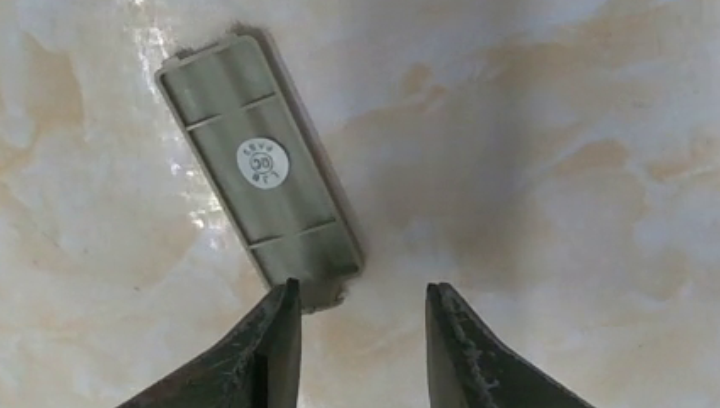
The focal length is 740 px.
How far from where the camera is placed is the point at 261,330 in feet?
0.375

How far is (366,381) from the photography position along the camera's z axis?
0.175m

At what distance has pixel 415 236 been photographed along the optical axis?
153 mm

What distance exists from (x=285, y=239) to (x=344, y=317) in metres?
0.023

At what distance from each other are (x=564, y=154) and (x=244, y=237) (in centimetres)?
7.1

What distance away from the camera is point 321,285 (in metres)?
0.164

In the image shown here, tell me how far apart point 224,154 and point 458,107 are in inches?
1.98

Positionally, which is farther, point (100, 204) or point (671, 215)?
point (100, 204)

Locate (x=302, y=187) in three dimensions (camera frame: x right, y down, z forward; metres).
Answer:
(-0.012, -0.004, 0.154)

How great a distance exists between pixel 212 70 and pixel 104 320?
0.251 ft

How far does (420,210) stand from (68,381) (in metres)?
0.113

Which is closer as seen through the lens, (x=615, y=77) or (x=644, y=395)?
(x=615, y=77)

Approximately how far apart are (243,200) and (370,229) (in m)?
0.028

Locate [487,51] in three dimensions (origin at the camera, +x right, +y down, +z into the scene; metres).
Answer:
(0.023, -0.028, 0.132)

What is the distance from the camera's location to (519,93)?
13.4 centimetres

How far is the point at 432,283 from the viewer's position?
0.480 feet

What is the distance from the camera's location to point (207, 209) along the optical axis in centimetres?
16.2

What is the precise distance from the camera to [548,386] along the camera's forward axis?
0.093 meters

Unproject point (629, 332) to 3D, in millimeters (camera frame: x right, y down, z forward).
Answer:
(57, 27, 152)

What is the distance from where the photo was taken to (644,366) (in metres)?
0.155
